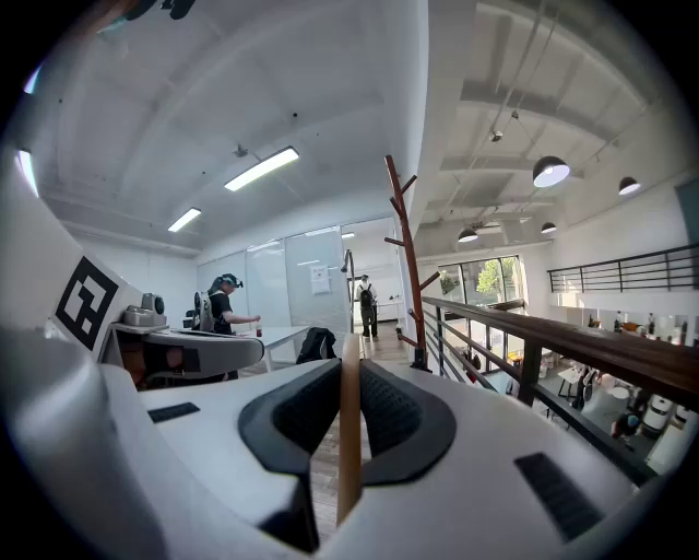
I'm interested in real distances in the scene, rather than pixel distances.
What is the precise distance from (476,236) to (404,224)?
14.464ft

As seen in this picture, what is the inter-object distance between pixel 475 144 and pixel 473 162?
1.226ft

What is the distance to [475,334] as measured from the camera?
5.357m

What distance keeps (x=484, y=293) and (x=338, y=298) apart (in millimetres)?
6018

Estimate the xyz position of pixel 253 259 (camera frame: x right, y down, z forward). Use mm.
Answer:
(-2108, -385, 3254)

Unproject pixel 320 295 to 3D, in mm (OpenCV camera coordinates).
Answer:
(-539, 317, 2824)

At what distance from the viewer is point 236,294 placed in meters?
3.327

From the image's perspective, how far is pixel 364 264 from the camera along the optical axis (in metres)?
5.434

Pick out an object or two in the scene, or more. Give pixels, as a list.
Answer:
- wooden hanger [350, 461]

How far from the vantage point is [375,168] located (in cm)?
272.2

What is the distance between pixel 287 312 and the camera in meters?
2.976

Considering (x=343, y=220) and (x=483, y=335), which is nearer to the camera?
(x=343, y=220)

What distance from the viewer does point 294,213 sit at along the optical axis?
306.1cm

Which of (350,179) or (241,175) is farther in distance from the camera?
(350,179)

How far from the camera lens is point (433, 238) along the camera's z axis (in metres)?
5.314

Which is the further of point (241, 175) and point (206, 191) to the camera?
point (206, 191)

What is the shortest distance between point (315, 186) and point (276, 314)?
8.610 ft

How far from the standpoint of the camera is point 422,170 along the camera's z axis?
4.162 feet
